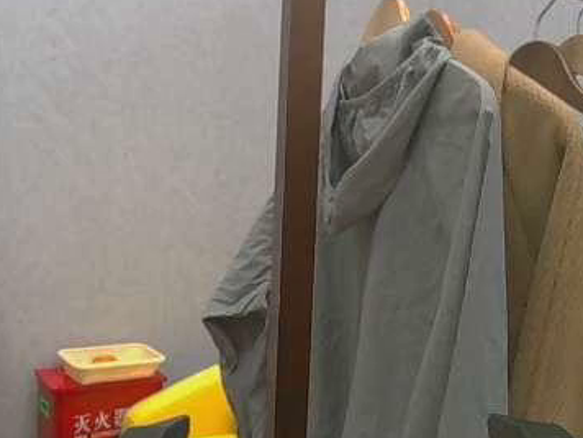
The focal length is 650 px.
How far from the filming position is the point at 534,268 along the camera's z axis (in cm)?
52.0

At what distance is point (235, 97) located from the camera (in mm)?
2341

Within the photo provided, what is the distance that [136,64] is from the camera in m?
2.14

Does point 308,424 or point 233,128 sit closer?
point 308,424

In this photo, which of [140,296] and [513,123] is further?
[140,296]

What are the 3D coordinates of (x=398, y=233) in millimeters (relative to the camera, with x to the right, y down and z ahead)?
(90, 13, 535)

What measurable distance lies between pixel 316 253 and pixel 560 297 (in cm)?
24.1

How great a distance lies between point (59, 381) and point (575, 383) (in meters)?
1.58

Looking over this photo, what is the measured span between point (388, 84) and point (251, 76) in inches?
73.78

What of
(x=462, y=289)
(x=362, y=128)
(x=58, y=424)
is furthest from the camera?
(x=58, y=424)

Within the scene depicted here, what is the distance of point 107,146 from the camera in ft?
6.85

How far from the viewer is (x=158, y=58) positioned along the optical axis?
217.5 cm

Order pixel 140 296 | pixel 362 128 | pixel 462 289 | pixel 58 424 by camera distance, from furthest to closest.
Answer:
1. pixel 140 296
2. pixel 58 424
3. pixel 362 128
4. pixel 462 289

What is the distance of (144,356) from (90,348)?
17.1cm

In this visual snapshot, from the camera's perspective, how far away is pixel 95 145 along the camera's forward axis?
6.776ft

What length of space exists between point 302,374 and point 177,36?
1.81 metres

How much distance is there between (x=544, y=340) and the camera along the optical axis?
494mm

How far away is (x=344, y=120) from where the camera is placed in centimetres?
63.8

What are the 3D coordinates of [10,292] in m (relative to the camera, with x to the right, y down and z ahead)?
(-0.840, 0.222, 1.930)

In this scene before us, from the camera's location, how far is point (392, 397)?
525 millimetres

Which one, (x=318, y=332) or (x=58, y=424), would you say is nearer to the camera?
(x=318, y=332)

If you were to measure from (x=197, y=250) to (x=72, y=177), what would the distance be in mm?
490

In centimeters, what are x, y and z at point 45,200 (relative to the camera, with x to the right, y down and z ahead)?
(-74.8, -5.2, 198.4)
